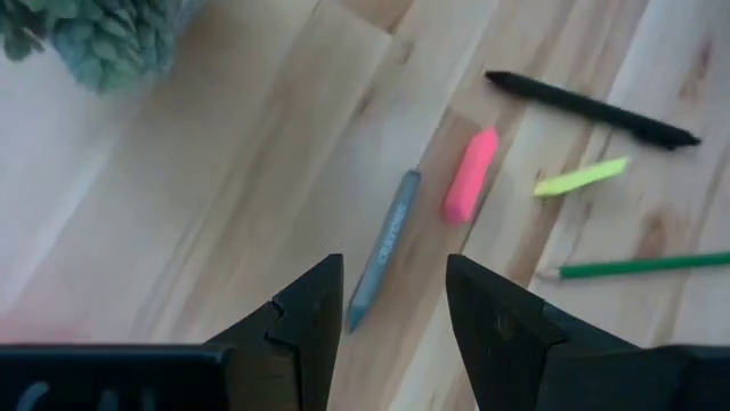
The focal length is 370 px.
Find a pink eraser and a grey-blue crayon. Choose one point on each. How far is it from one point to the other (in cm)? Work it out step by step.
Pink eraser: at (462, 198), depth ≈ 19.7 cm
Grey-blue crayon: at (371, 280), depth ≈ 19.3 cm
Gap in the image plane ≈ 6.5 cm
Depth gap = 19.7 − 19.3 = 0.4 cm
Straight-line distance = √(gap in the image plane² + depth gap²) = √(6.5² + 0.4²) = 6.5 cm
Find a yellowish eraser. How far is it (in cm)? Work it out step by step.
Position in the image: (568, 182)
Edge pixels: (534, 193), (628, 162)
Apparent size = √((628 − 534)² + (193 − 162)²) = 99 px
True size ≈ 5.2 cm
Depth = focal length × true size / apparent size = 370 × 5.2 / 99 = 19.4 cm
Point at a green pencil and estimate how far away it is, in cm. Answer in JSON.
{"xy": [591, 270], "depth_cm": 21.4}
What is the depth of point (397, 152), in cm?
20.1
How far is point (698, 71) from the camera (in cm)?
24.2
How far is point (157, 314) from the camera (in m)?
0.174
